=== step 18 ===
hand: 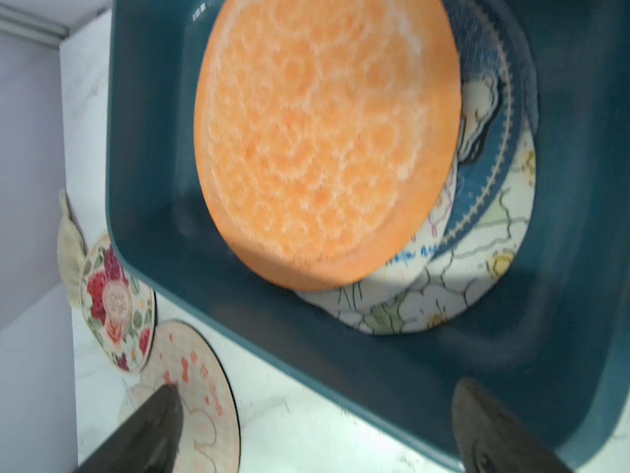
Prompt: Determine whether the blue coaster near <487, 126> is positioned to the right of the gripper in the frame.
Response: Yes.

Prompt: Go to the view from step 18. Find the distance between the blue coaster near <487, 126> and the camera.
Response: Approx. 17.3 centimetres.

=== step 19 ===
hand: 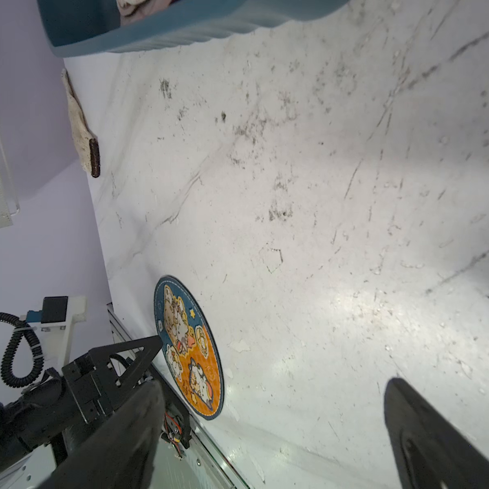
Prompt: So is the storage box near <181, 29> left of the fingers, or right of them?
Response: Left.

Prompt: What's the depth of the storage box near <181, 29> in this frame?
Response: Approx. 11.1 centimetres.

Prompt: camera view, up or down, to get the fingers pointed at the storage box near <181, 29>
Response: Up.

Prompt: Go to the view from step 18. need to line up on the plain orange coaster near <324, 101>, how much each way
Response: 0.4 centimetres right, 5.4 centimetres up.

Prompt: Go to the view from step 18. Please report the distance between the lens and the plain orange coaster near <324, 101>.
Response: Approx. 20.4 centimetres.

